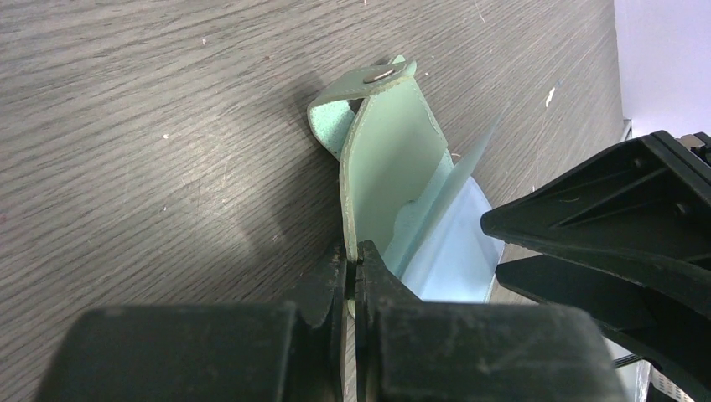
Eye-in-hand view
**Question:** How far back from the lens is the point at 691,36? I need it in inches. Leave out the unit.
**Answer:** 18.3

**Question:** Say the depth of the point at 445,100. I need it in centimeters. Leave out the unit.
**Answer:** 20.5

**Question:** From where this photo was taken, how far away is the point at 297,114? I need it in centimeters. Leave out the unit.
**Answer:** 13.6

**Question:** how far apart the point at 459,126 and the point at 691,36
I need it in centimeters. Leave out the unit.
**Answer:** 47.8

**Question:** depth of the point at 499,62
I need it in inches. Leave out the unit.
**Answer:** 9.9

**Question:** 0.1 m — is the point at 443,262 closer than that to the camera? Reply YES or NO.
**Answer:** NO.

